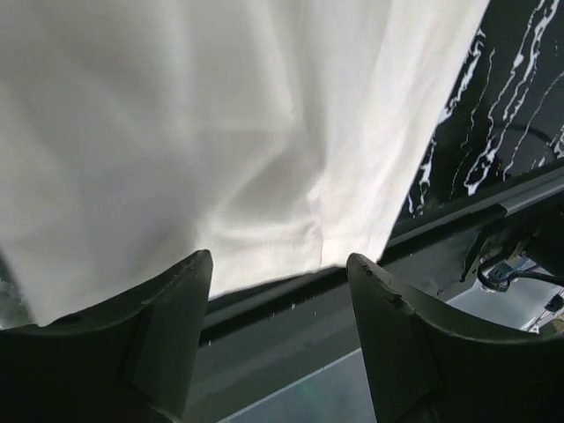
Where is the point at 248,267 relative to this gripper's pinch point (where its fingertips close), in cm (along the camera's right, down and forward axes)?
(-1.7, 1.0, 4.1)

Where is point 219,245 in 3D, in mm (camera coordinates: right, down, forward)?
(-32, 15, 173)

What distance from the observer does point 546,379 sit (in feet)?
0.14

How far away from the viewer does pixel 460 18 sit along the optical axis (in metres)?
0.16

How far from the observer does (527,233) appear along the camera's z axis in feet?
1.11

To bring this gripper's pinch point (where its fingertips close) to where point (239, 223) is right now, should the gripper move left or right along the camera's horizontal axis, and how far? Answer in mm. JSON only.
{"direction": "left", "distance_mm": 20}

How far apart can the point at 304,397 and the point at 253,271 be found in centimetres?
23.0

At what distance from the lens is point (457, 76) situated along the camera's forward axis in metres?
0.18

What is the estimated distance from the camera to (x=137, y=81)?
11.3 centimetres

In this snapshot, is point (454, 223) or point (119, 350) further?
point (454, 223)

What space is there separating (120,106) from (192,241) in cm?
7.1

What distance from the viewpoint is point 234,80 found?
128mm

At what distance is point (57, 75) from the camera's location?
102mm

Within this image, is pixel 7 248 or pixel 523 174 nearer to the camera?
pixel 7 248

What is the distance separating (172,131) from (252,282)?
0.10 m

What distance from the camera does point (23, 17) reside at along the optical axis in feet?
0.30

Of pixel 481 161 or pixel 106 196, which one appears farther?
pixel 481 161

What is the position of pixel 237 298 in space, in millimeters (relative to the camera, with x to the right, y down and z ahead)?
(-29, 52, 215)

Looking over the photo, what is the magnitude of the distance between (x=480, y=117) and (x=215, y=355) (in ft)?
0.76

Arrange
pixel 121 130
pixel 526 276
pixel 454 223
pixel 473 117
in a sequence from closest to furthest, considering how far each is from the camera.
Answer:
pixel 121 130, pixel 473 117, pixel 454 223, pixel 526 276

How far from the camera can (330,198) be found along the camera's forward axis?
0.611 ft

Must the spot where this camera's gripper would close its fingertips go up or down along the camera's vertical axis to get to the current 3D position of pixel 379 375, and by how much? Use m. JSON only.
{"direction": "down", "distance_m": 0.030}

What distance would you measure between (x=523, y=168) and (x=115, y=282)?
1.027ft

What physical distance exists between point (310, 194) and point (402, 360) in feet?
0.35

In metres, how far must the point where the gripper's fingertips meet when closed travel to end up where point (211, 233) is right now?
0.04

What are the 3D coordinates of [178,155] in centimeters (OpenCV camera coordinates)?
(-4.1, -2.3, 13.5)

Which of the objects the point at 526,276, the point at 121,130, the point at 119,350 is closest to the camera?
the point at 119,350
